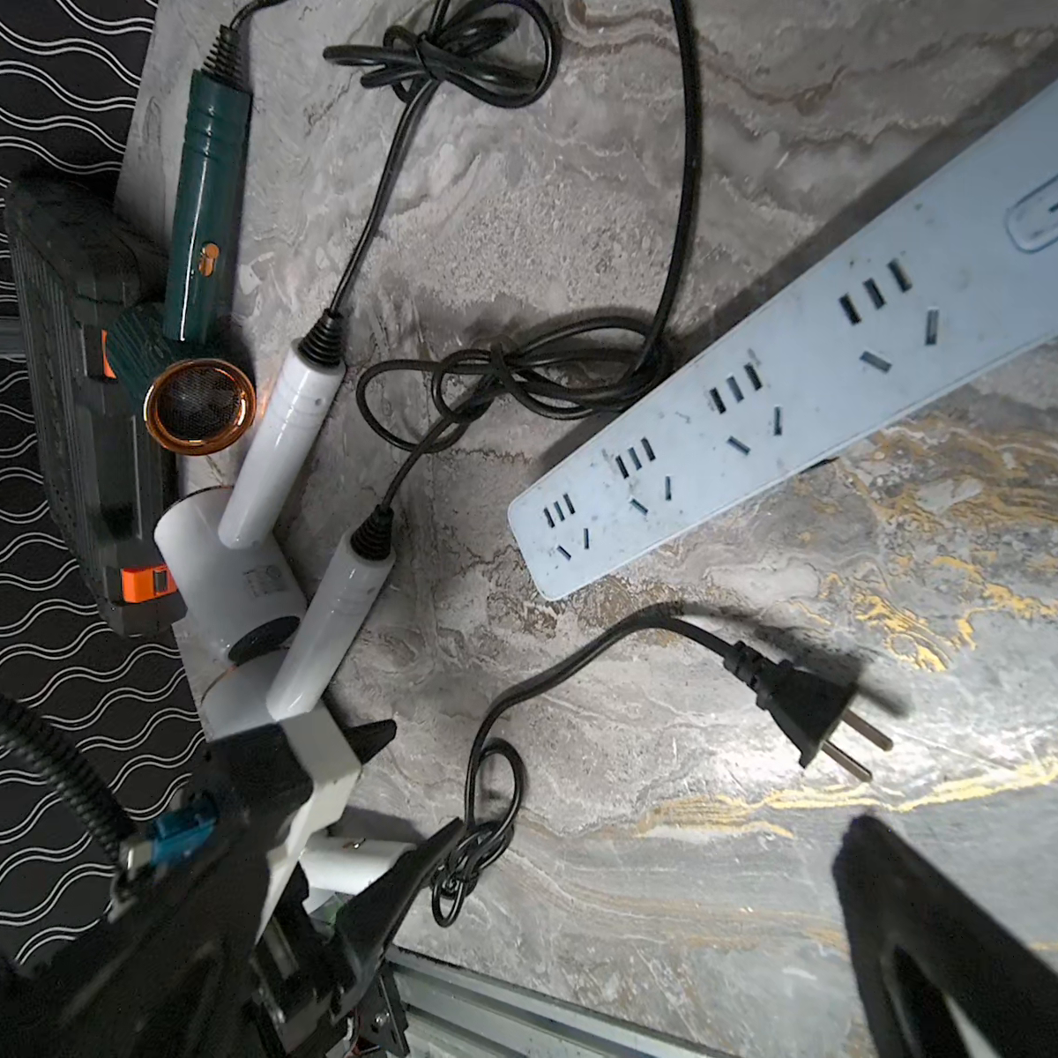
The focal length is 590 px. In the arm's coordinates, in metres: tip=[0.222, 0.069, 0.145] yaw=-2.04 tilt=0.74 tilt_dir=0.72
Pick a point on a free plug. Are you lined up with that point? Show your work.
Free plug: at (806, 711)
Going straight down, the gripper lands at: (829, 614)
Error right in the image ~ -0.002 m
Error up in the image ~ -0.030 m
Image right, in the arm's axes = (cos(yaw), sin(yaw)) = (cos(-2.04), sin(-2.04)) = (-0.452, -0.892)
Image up, in the arm's axes = (-sin(yaw), cos(yaw)) = (0.892, -0.452)
Move = error right * image right + error up * image up = -0.002 * (-0.452, -0.892) + (-0.030) * (0.892, -0.452) = (-0.026, 0.015) m
New position = tip + move = (0.222, 0.069) + (-0.026, 0.015) = (0.196, 0.084) m
Length of the move = sqrt((-0.026)**2 + 0.015**2) = 0.030 m
Lined up (within 0.02 m)? 0.030 >= 0.02, so no
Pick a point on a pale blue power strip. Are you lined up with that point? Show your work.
Pale blue power strip: at (927, 300)
Going straight down, the gripper lands at: (829, 614)
Error right in the image ~ 0.024 m
Error up in the image ~ 0.088 m
Image right, in the arm's axes = (cos(yaw), sin(yaw)) = (cos(-2.04), sin(-2.04)) = (-0.452, -0.892)
Image up, in the arm's axes = (-sin(yaw), cos(yaw)) = (0.892, -0.452)
Move = error right * image right + error up * image up = 0.024 * (-0.452, -0.892) + 0.088 * (0.892, -0.452) = (0.068, -0.061) m
New position = tip + move = (0.222, 0.069) + (0.068, -0.061) = (0.290, 0.008) m
Length of the move = sqrt(0.068**2 + (-0.061)**2) = 0.091 m
Lined up (within 0.02 m)? 0.091 >= 0.02, so no
